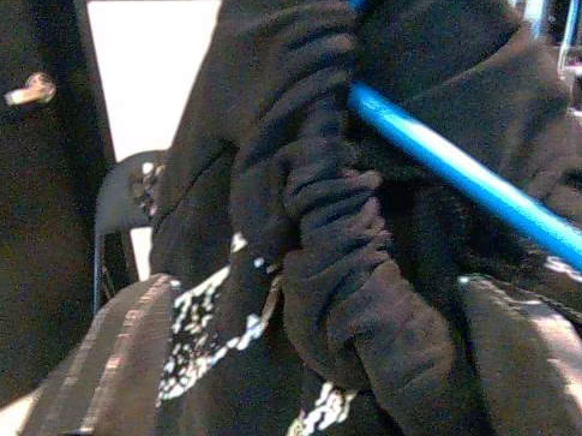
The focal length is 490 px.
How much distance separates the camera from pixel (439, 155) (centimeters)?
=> 12 cm.
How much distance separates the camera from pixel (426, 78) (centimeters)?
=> 12 cm.
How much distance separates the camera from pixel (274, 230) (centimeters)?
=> 11 cm.
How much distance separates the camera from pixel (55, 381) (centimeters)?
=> 7 cm.
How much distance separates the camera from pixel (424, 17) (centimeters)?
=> 12 cm.
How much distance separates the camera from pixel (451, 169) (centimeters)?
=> 12 cm.
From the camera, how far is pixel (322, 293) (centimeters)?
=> 10 cm.
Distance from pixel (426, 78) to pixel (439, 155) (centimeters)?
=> 2 cm.
